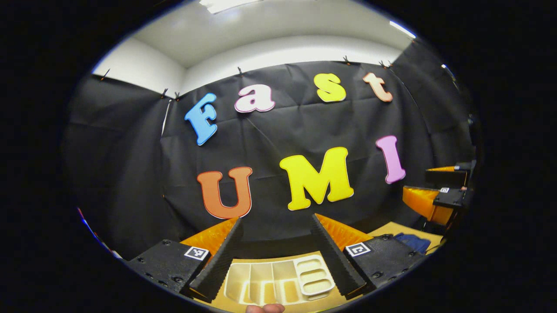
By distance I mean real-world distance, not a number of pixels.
the spot at (287, 135) to the spot at (345, 185) straight line: 38.8 centimeters.
sensor-to-spot at (164, 191) distance: 61.7 centimeters.
the spot at (374, 99) z-depth: 62.7 centimeters.
camera-to-spot at (382, 116) distance: 61.4 centimeters.
the spot at (371, 141) camera distance: 61.5 centimeters.
